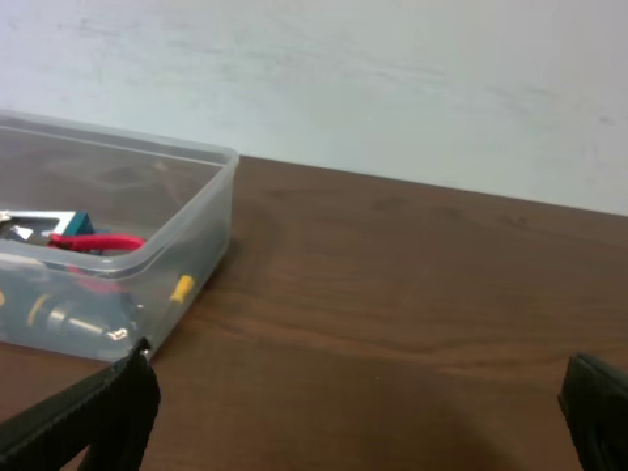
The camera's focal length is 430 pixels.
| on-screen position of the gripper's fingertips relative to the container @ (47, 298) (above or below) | below |
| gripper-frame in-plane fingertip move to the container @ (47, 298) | left by 7.3in; down by 2.7in |
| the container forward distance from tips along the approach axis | 5.5in |
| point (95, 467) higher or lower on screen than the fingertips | lower |
